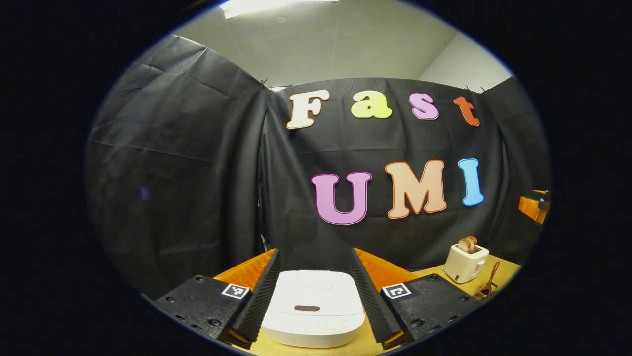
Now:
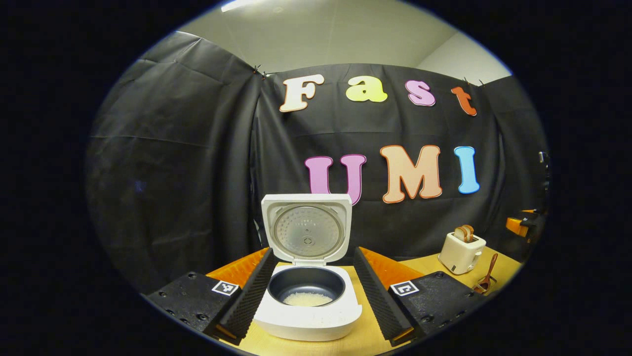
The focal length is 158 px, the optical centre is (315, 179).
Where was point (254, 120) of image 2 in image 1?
[262, 136]
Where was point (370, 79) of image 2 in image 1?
[374, 94]
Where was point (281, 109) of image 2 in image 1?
[288, 125]
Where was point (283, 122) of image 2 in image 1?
[290, 139]
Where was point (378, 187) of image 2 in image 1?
[383, 203]
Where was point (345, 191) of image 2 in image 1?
[351, 208]
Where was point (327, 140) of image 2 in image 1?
[332, 157]
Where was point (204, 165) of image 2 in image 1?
[213, 180]
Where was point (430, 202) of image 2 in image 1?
[435, 216]
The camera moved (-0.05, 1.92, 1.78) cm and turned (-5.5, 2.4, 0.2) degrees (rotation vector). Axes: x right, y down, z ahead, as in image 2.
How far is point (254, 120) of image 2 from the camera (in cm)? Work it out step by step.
In image 1: (262, 136)
Lens distortion: too large to triangulate
Depth by eye ≈ 80.4 cm
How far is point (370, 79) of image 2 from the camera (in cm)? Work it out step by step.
In image 1: (374, 94)
Lens distortion: too large to triangulate
Depth by eye ≈ 70.8 cm
